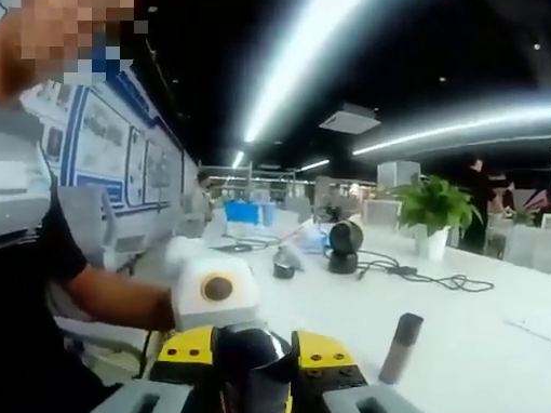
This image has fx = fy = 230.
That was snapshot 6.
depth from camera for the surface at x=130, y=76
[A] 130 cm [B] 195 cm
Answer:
[B] 195 cm
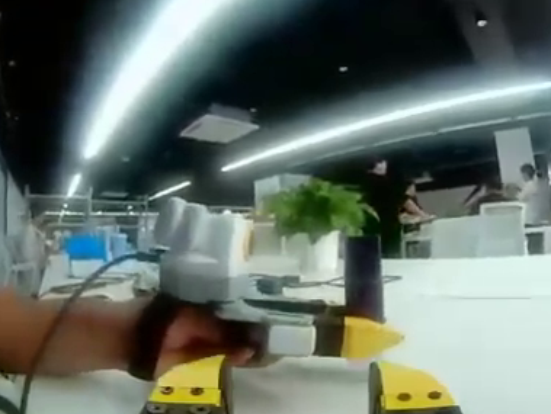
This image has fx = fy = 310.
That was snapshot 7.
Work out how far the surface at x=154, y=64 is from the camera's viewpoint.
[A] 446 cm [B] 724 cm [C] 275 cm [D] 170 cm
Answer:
[C] 275 cm
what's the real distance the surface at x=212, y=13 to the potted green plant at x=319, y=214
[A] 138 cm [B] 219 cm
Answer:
[B] 219 cm
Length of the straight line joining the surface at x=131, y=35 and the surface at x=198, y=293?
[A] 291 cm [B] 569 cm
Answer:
[A] 291 cm
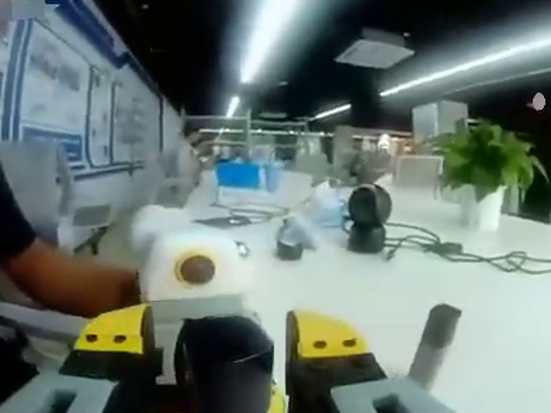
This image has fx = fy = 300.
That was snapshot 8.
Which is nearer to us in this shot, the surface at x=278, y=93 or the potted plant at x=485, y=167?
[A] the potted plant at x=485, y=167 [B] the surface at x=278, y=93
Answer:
[A] the potted plant at x=485, y=167
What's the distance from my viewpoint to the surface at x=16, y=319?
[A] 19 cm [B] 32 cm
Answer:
[B] 32 cm
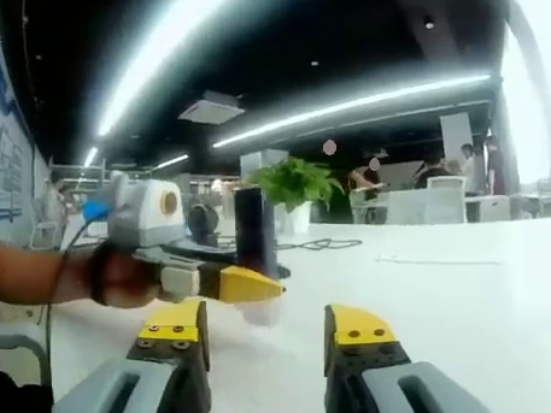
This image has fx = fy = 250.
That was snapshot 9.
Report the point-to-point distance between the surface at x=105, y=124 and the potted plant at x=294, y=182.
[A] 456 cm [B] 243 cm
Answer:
[A] 456 cm
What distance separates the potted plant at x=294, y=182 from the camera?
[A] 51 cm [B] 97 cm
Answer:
[B] 97 cm
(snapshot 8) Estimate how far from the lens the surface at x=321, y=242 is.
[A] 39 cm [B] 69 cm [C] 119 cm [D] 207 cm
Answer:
[B] 69 cm
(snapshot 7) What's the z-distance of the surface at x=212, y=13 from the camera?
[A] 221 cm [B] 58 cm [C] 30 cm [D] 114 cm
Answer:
[A] 221 cm
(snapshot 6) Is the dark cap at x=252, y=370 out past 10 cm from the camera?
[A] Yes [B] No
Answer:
[B] No
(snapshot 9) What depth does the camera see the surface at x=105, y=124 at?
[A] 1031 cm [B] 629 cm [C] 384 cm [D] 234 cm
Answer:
[C] 384 cm
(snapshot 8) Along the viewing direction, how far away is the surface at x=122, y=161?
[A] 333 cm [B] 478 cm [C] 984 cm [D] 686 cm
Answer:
[A] 333 cm
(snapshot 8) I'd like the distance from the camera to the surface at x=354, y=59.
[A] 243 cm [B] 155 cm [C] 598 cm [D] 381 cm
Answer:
[D] 381 cm
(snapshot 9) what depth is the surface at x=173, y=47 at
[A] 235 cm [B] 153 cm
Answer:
[A] 235 cm
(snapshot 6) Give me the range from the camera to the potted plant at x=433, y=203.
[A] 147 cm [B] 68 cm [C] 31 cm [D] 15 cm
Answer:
[B] 68 cm
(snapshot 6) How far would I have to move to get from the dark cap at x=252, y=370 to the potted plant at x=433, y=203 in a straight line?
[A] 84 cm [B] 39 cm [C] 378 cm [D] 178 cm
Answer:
[A] 84 cm
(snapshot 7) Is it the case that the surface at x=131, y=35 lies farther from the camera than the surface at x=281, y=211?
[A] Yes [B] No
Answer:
[A] Yes
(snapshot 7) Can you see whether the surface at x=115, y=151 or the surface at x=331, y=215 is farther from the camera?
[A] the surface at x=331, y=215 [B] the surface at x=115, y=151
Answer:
[B] the surface at x=115, y=151
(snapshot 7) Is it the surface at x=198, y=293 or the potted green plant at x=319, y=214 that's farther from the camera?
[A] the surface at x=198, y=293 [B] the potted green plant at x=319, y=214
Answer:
[B] the potted green plant at x=319, y=214
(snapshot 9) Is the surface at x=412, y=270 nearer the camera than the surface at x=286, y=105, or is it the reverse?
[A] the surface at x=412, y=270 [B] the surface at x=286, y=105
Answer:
[A] the surface at x=412, y=270
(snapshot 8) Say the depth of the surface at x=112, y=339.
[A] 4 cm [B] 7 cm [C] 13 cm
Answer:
[B] 7 cm
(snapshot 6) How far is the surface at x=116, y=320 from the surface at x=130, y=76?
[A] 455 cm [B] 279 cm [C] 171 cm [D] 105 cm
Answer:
[B] 279 cm
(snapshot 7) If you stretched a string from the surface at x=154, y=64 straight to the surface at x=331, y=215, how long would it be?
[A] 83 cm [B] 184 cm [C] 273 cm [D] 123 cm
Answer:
[C] 273 cm
